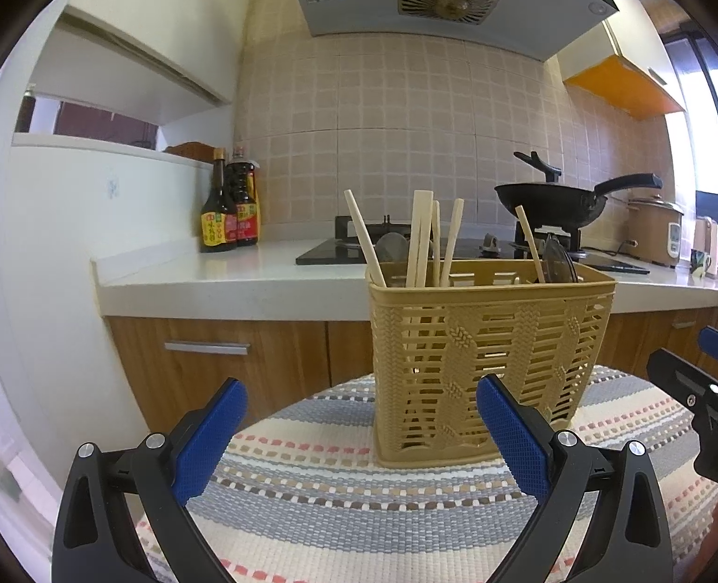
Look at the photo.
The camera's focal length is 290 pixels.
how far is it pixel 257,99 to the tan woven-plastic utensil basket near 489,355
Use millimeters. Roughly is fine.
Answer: A straight line from pixel 257,99 to the tan woven-plastic utensil basket near 489,355 would be 1009 millimeters long.
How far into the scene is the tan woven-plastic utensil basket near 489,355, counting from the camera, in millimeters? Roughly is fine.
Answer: The range from the camera to the tan woven-plastic utensil basket near 489,355 is 156 millimeters.
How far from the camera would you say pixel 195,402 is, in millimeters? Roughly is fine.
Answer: The distance between the lens and pixel 195,402 is 381 millimeters.
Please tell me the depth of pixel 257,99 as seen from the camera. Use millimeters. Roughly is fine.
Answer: Pixel 257,99 sits 766 millimeters from the camera.
